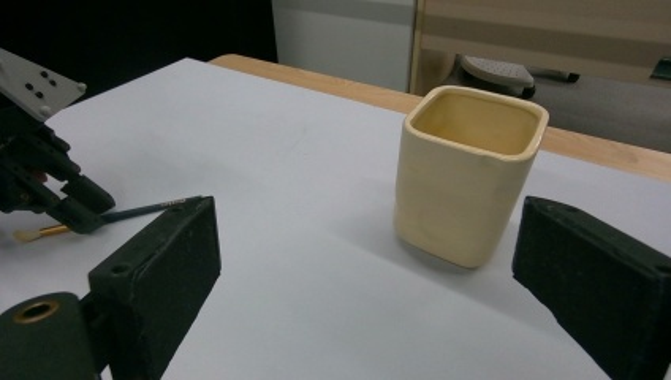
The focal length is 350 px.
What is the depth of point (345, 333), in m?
0.231
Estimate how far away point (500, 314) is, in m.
0.236
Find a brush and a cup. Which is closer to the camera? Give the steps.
Brush: at (24, 236), depth: about 30.9 cm
Cup: at (473, 130), depth: about 27.2 cm
Comparison: 27.2 < 30.9
Answer: cup
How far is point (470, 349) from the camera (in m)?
0.219
